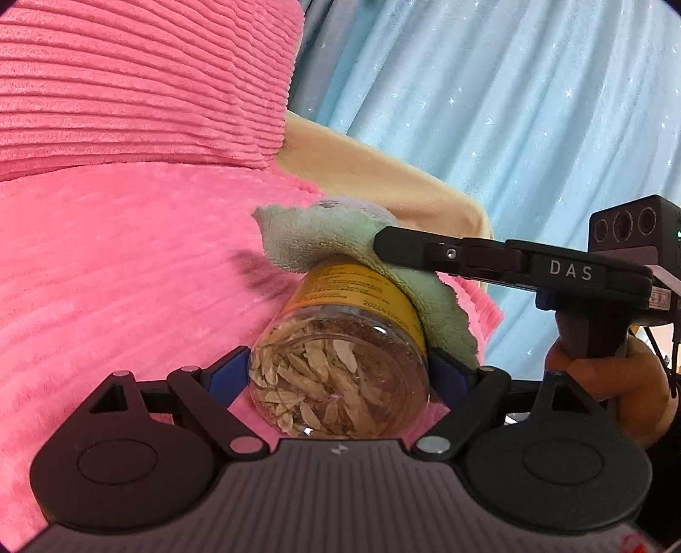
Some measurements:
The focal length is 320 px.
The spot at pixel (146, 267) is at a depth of 212 millimetres.
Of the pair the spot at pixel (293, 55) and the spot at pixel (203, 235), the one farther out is the spot at pixel (293, 55).
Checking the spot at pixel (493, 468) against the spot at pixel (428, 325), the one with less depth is the spot at pixel (493, 468).
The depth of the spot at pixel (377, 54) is 676 millimetres.
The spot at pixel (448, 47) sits 625 millimetres from the camera.
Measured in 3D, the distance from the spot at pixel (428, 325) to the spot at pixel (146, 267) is 204 millimetres.
